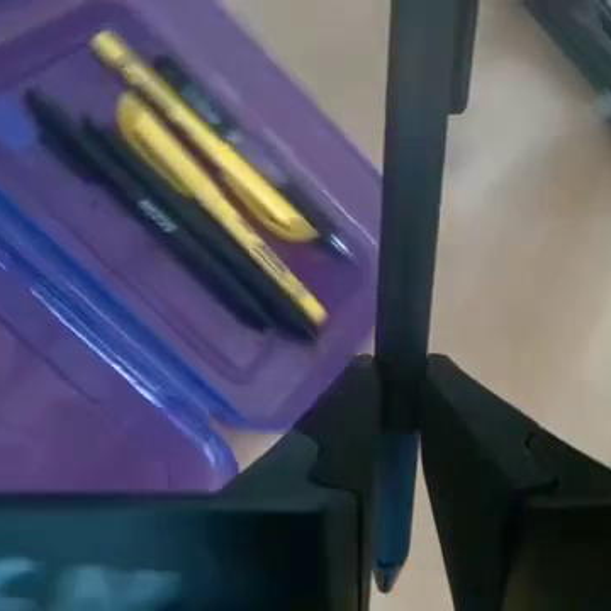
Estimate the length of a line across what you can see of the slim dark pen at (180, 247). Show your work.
Real size ≈ 13.3 cm
Edge pixels: (25, 101), (265, 327)
Size in the image = √((265 - 25)² + (327 - 101)²) = 330 px
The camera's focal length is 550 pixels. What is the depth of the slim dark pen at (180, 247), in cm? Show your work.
Depth = focal length · real size / size in the image = 550 · 13.3 / 330 = 22.2 cm
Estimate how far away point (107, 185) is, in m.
0.23
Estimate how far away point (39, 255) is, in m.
0.21
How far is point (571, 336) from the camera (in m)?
0.35
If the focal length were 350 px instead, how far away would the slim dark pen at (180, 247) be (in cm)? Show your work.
Depth = focal length · real size / size in the image = 350 · 13.3 / 330 = 14.1 cm
